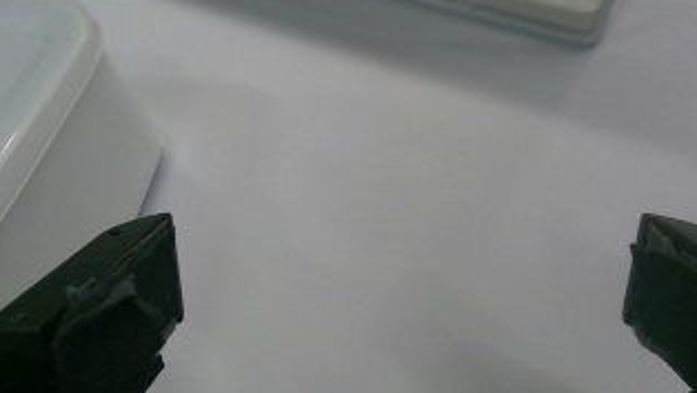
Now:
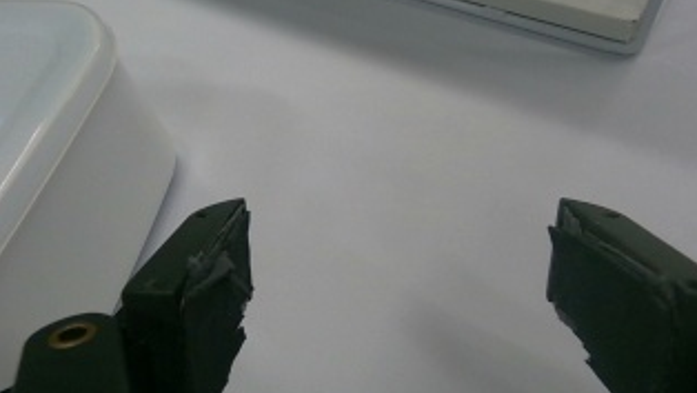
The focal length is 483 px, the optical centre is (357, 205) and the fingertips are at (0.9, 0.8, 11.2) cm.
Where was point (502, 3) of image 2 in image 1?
out of view
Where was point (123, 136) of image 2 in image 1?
[109, 127]
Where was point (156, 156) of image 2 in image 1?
[139, 150]
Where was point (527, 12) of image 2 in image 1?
[494, 5]
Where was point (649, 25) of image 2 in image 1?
[606, 16]
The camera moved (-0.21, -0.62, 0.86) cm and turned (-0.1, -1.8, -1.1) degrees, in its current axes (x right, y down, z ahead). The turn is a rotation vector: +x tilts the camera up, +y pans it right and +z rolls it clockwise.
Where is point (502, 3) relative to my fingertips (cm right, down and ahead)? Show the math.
Same point in image 1: out of view, so can't triangulate
Depth by eye ≈ 20.0 cm
Right of the camera = (x − centre x) × depth / focal length = (502 − 357) × 20.0 / 483 = 6.0 cm
Down from the camera = (y − centre y) × depth / focal length = (3 − 205) × 20.0 / 483 = -8.4 cm
From the fingertips = (right, down, depth) − fingertips = (6.0, -8.4, 20.0) − (0.9, 0.8, 11.2) = (5.1, -9.2, 8.8) cm
Between the fingers? no
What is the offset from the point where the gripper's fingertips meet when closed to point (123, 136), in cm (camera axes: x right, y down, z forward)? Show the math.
Same point in image 1: (109, 127)
Lens distortion: small, but there's too little parallax to triangulate reliably
Depth by eye ≈ 16.1 cm
Right of the camera = (x − centre x) × depth / focal length = (123 − 357) × 16.1 / 483 = -7.8 cm
Down from the camera = (y − centre y) × depth / focal length = (136 − 205) × 16.1 / 483 = -2.3 cm
From the fingertips = (right, down, depth) − fingertips = (-7.8, -2.3, 16.1) − (0.9, 0.8, 11.2) = (-8.7, -3.1, 4.9) cm
Between the fingers? no
